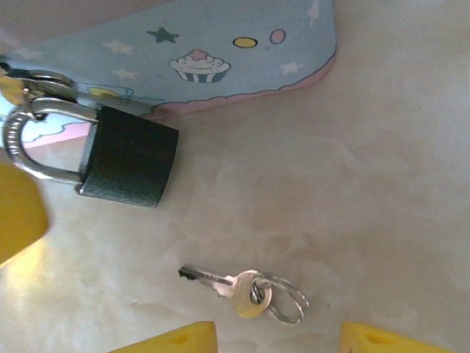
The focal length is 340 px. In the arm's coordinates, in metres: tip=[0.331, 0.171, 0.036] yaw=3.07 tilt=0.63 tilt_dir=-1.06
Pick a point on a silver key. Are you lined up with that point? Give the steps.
Silver key: at (245, 289)
Going straight down, the gripper lands at: (305, 315)
Error right in the picture ≈ -0.023 m
Error up in the picture ≈ 0.007 m
Picture right, in the arm's axes = (cos(yaw), sin(yaw)) = (cos(3.07), sin(3.07)) = (-0.997, 0.072)
Picture up, in the arm's axes = (-sin(yaw), cos(yaw)) = (-0.072, -0.997)
Move = error right × picture right + error up × picture up = -0.023 × (-0.997, 0.072) + 0.007 × (-0.072, -0.997) = (0.022, -0.009) m
New position = tip + move = (0.331, 0.171) + (0.022, -0.009) = (0.353, 0.162) m
Distance to move = √(0.022² + (-0.009)²) = 0.024 m
Lined up (within 0.02 m)? 0.024 ≥ 0.02, so no
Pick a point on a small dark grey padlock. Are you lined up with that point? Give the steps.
Small dark grey padlock: at (124, 165)
Going straight down, the gripper lands at: (305, 315)
Error right in the picture ≈ -0.058 m
Error up in the picture ≈ 0.052 m
Picture right, in the arm's axes = (cos(yaw), sin(yaw)) = (cos(3.07), sin(3.07)) = (-0.997, 0.072)
Picture up, in the arm's axes = (-sin(yaw), cos(yaw)) = (-0.072, -0.997)
Move = error right × picture right + error up × picture up = -0.058 × (-0.997, 0.072) + 0.052 × (-0.072, -0.997) = (0.054, -0.056) m
New position = tip + move = (0.331, 0.171) + (0.054, -0.056) = (0.385, 0.115) m
Distance to move = √(0.054² + (-0.056)²) = 0.078 m
Lined up (within 0.02 m)? 0.078 ≥ 0.02, so no
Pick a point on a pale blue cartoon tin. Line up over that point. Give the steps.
Pale blue cartoon tin: at (197, 51)
Going straight down, the gripper lands at: (305, 315)
Error right in the picture ≈ -0.016 m
Error up in the picture ≈ 0.076 m
Picture right, in the arm's axes = (cos(yaw), sin(yaw)) = (cos(3.07), sin(3.07)) = (-0.997, 0.072)
Picture up, in the arm's axes = (-sin(yaw), cos(yaw)) = (-0.072, -0.997)
Move = error right × picture right + error up × picture up = -0.016 × (-0.997, 0.072) + 0.076 × (-0.072, -0.997) = (0.010, -0.077) m
New position = tip + move = (0.331, 0.171) + (0.010, -0.077) = (0.341, 0.094) m
Distance to move = √(0.010² + (-0.077)²) = 0.078 m
Lined up before moving (within 0.02 m)? 0.078 ≥ 0.02, so no
